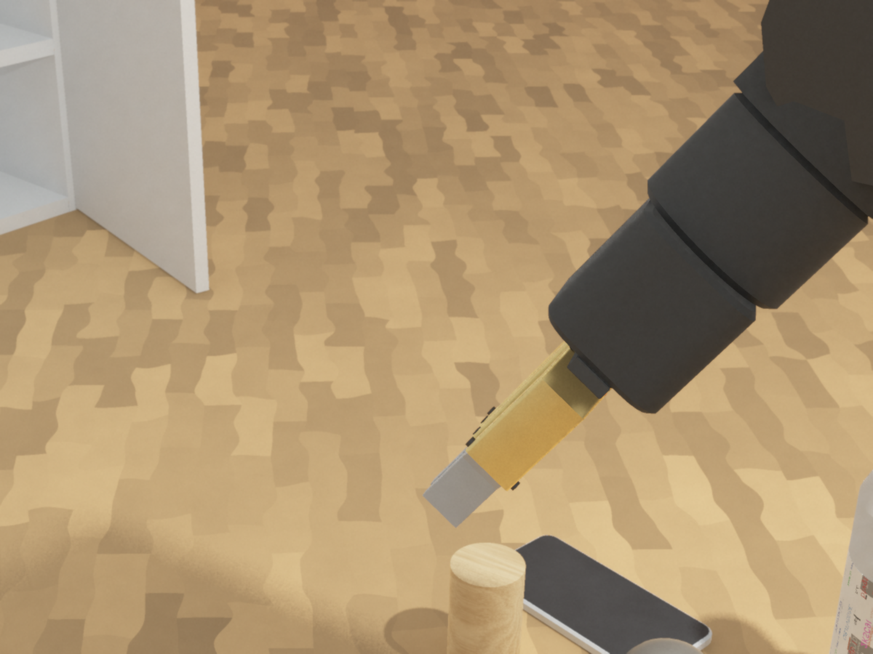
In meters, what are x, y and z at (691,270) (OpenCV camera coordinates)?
(0.093, -0.021, 0.519)

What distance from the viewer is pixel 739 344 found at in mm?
1332

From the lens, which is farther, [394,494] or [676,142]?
[676,142]

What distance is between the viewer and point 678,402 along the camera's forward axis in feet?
4.030

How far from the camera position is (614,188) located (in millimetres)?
1699

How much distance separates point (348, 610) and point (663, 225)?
509 mm

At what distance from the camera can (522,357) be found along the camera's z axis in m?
1.299

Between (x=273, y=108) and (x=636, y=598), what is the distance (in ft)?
3.782

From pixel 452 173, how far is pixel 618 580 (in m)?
0.841

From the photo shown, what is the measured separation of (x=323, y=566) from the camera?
1.002m

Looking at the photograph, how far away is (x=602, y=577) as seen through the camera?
985mm

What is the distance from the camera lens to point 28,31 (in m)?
1.528

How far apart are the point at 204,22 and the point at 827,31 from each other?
1975 millimetres

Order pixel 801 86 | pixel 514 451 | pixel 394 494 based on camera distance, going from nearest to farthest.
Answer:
pixel 801 86, pixel 514 451, pixel 394 494

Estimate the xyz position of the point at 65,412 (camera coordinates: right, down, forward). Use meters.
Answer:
(-0.310, 0.071, 1.188)

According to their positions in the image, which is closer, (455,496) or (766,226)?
(766,226)

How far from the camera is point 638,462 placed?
1.138 meters
